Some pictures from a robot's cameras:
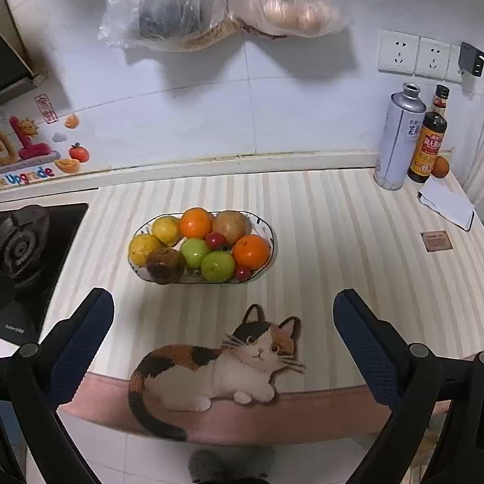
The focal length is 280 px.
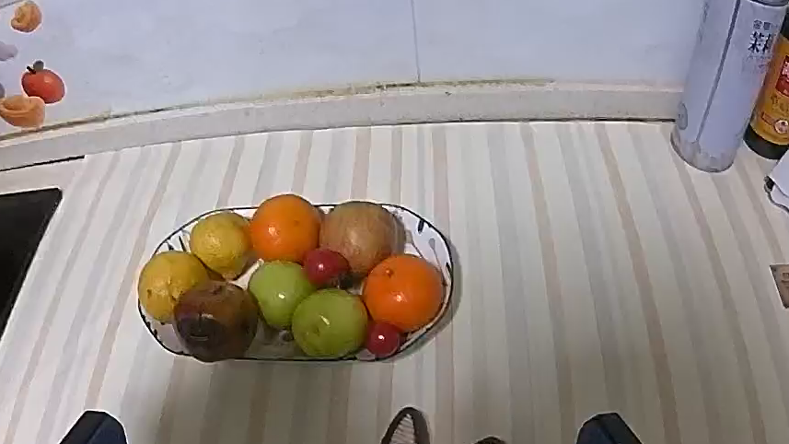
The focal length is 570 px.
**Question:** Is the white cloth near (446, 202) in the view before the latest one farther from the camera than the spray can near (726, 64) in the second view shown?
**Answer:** yes

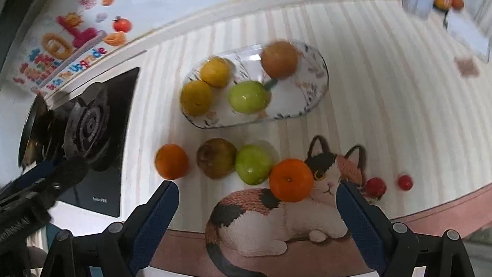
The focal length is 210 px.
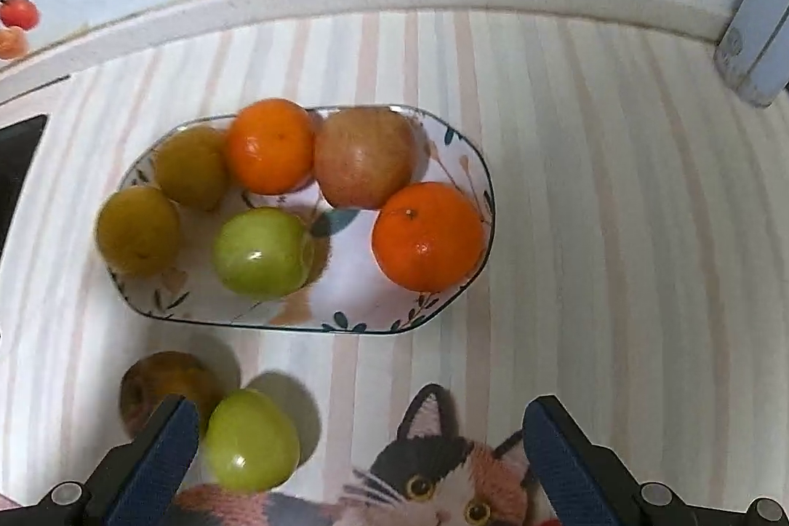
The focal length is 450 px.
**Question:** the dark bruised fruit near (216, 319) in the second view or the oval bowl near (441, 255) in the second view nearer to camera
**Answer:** the dark bruised fruit

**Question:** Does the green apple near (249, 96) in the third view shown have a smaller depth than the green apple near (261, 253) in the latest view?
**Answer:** no

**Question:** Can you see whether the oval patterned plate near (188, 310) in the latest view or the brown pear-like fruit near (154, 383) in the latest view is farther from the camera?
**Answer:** the oval patterned plate

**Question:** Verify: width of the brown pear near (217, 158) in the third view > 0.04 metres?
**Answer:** yes

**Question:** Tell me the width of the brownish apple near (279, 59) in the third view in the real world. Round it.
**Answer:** approx. 0.06 metres

